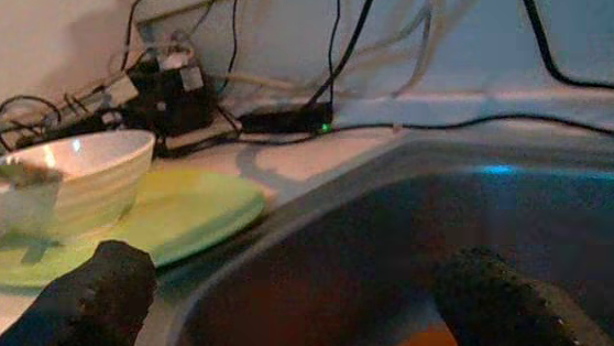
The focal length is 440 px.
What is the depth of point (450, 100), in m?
0.47
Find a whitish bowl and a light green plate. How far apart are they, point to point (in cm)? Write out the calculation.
Whitish bowl: at (105, 165), depth ≈ 32.7 cm
Light green plate: at (185, 211), depth ≈ 39.5 cm
Offset across the image ≈ 5.7 cm
Depth offset = 39.5 − 32.7 = 6.8 cm
Total distance = √(offset across the image² + depth offset²) = √(5.7² + 6.8²) = 8.9 cm
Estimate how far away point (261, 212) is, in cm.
36.8
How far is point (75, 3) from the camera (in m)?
0.80
